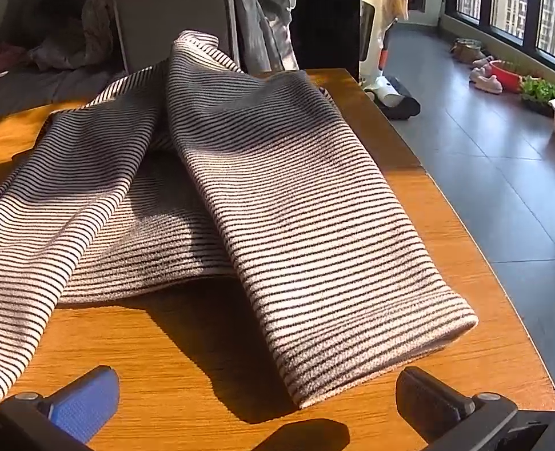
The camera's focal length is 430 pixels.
7 cm: is pixel (323, 366) farther than that from the camera? Answer in JSON.
Answer: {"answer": true}
From where the camera stands, is pixel (429, 27) or pixel (230, 288) closer? Answer in JSON.
Answer: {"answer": "pixel (230, 288)"}
Given pixel (418, 378) and pixel (287, 148), return the one closer to the camera. Answer in JSON.
Answer: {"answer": "pixel (418, 378)"}
Which one is deeper in the image, pixel (114, 191) or pixel (472, 387)? Answer in JSON.
Answer: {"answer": "pixel (114, 191)"}
